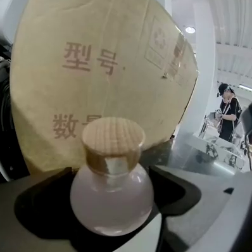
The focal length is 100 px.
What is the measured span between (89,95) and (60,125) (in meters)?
0.045

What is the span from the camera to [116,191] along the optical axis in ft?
0.232

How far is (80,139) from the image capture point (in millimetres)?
112

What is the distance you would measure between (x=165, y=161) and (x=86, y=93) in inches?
8.71

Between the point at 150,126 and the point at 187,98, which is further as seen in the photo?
the point at 187,98

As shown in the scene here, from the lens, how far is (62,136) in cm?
9.5

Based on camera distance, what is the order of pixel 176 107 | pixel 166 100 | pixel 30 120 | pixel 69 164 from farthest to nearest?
pixel 176 107 > pixel 166 100 > pixel 69 164 > pixel 30 120

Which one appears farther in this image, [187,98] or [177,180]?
[187,98]

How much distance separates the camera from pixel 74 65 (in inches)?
2.75

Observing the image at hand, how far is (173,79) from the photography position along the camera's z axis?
184 mm

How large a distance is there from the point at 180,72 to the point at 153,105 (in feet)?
0.375

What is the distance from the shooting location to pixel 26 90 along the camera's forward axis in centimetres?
5.4

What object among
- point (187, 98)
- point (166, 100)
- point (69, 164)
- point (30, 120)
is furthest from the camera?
point (187, 98)

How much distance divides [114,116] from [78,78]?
0.221 feet

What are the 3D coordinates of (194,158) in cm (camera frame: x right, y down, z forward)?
(21.6, 9.9, 26.5)

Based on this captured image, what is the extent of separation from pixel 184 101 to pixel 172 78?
0.621 ft

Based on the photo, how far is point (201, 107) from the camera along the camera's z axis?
1.005 metres

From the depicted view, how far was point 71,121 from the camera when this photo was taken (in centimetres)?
9.4

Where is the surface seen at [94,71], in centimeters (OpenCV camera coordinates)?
(-3.0, -5.5, 8.4)

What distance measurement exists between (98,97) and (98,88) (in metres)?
0.011

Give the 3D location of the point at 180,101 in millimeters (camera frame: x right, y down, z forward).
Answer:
(179, -77, 290)

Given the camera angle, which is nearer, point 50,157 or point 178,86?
point 50,157

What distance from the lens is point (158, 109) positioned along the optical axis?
0.652ft
